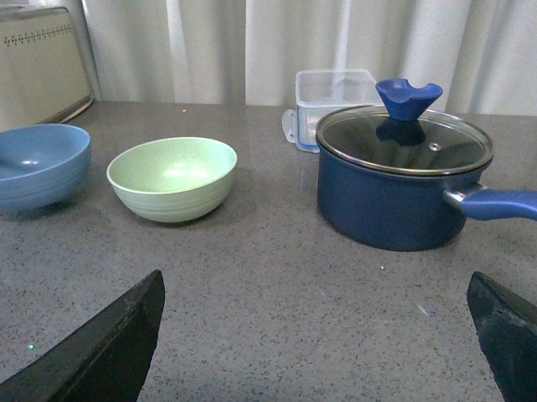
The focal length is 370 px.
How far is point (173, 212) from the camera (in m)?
0.355
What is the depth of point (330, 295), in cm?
29.9
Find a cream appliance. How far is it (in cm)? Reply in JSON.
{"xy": [33, 65], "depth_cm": 56.9}
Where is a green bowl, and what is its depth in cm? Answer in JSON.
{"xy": [172, 177], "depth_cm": 44.0}
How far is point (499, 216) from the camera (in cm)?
27.0
